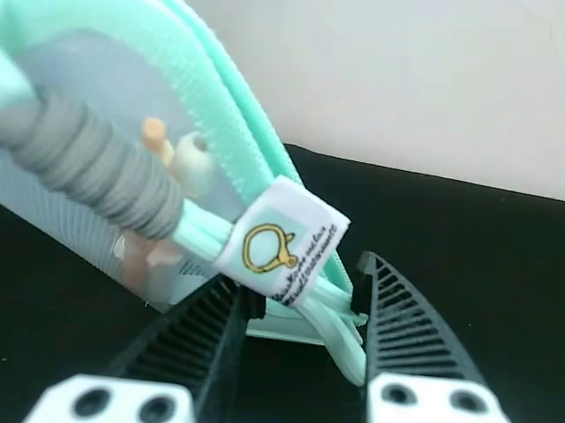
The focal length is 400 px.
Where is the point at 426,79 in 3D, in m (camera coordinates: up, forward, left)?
(0.109, 0.329, -0.110)

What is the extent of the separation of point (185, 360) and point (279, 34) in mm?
336

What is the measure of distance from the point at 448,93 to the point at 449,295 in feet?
0.540

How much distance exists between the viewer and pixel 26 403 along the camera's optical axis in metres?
0.234

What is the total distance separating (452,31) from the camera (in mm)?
303

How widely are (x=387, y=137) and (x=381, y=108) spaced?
0.027m

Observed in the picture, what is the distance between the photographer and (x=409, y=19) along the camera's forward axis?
0.311 m

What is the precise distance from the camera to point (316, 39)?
1.154 feet

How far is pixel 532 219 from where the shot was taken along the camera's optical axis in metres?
0.311

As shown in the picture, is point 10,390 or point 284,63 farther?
point 284,63

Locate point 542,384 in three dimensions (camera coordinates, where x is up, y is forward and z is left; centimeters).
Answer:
(-9.5, 21.7, -13.6)

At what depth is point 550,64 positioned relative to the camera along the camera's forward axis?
0.287 m

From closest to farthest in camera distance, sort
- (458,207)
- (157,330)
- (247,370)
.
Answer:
(157,330)
(247,370)
(458,207)

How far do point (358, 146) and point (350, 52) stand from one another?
0.285 feet

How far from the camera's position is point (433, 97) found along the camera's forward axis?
334 mm

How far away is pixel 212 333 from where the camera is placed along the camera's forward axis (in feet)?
0.325
